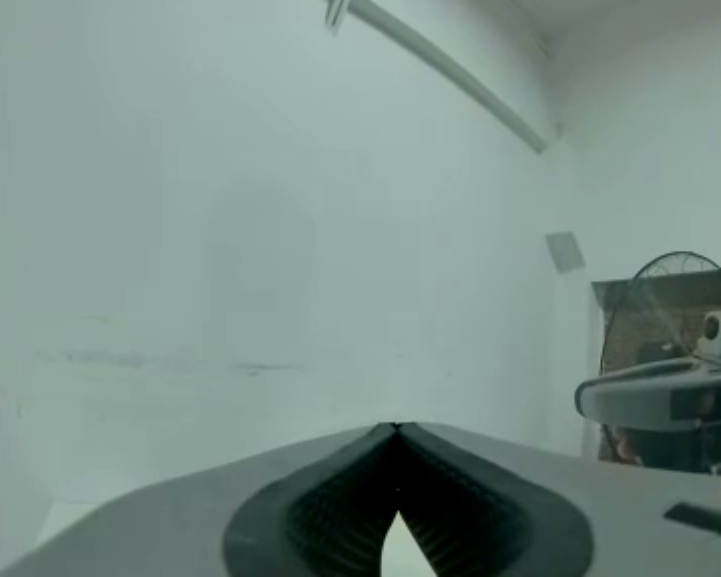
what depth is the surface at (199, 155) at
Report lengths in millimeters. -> roughly 573 mm
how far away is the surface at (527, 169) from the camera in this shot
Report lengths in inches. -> roughly 51.3 in
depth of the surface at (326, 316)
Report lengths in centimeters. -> roughly 70.3 cm
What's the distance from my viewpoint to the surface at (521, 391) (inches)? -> roughly 44.1 in
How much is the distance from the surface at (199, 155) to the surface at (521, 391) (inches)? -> roughly 52.8 in
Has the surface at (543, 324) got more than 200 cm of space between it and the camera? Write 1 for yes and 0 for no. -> 0
